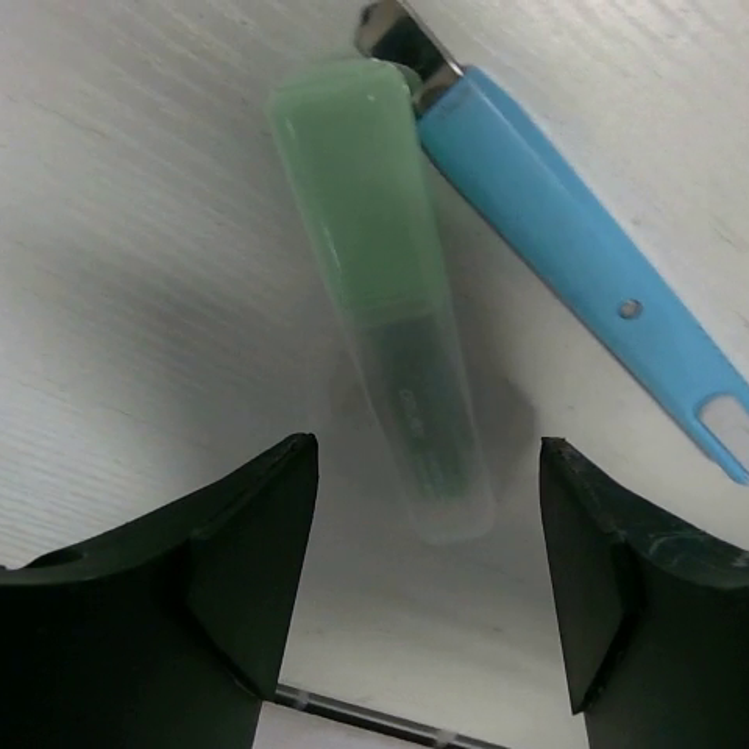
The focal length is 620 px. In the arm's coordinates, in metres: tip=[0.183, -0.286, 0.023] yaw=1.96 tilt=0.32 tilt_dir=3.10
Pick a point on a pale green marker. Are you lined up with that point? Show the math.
Pale green marker: pixel (342, 117)
Going straight down, the gripper lands at: (425, 449)
Error right in the image ≈ -0.013 m
Error up in the image ≈ 0.078 m
Image right, in the arm's axes = (cos(yaw), sin(yaw)) = (cos(1.96), sin(1.96)) = (-0.379, 0.925)
Image up, in the arm's axes = (-sin(yaw), cos(yaw)) = (-0.925, -0.379)
Move = error right × image right + error up × image up = -0.013 × (-0.379, 0.925) + 0.078 × (-0.925, -0.379) = (-0.067, -0.042) m
Target = tip + move = (0.183, -0.286) + (-0.067, -0.042) = (0.116, -0.328) m
Length of the move = √((-0.067)² + (-0.042)²) = 0.079 m
Lined up (within 0.02 m)? 0.079 ≥ 0.02, so no
